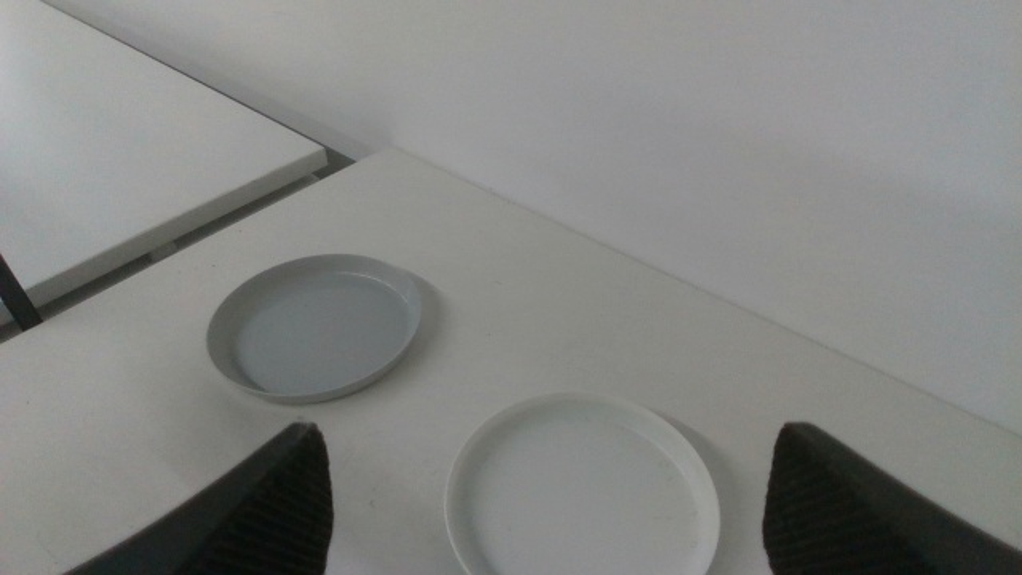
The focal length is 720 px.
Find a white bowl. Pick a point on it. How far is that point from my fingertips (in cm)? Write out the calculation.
Where the fingertips would meet: pixel (551, 479), depth ≈ 11.9 cm
White bowl: pixel (583, 489), depth ≈ 52.9 cm
Forward = object depth - fingertip depth = 52.9 - 11.9 = 41.0 cm
Right of the fingertips ≈ 4.6 cm
Down from the fingertips ≈ 11.6 cm
Straight-line distance = √(forward² + right² + down²) = √(41.0² + 4.6² + 11.6²) = 42.9 cm
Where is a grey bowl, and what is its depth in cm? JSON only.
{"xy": [316, 326], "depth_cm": 65.8}
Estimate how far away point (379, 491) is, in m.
0.53
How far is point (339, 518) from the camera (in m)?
0.52
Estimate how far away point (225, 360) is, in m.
0.62
